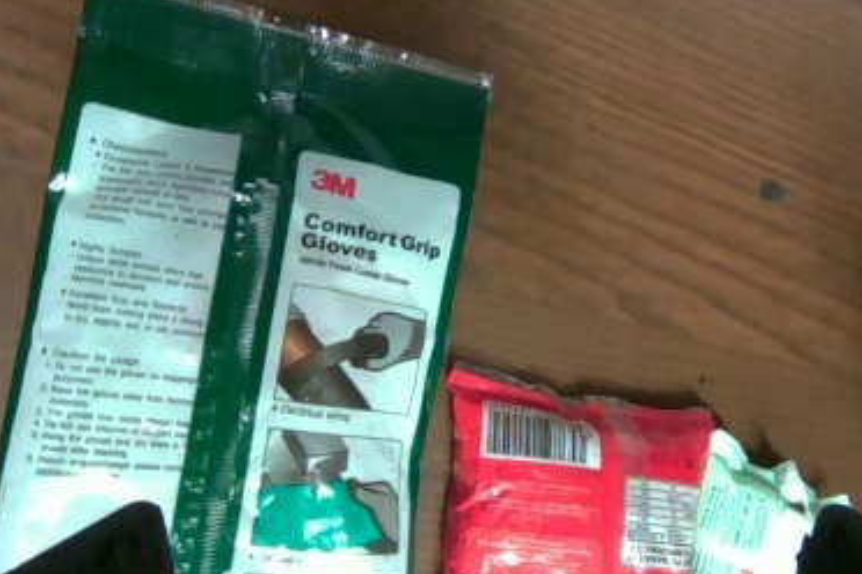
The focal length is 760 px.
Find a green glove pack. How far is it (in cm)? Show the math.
Pixel: (267, 163)
Edge pixels: (28, 308), (433, 385)
Span in pixels = sqrt((433 - 28)**2 + (385 - 308)**2) = 412 px
True span ~ 13.2 cm
Depth = focal length * true span / span in pixels = 760 * 13.2 / 412 = 24.3 cm
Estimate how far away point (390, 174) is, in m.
0.271
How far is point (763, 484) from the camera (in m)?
0.305
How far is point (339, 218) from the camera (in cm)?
26.0
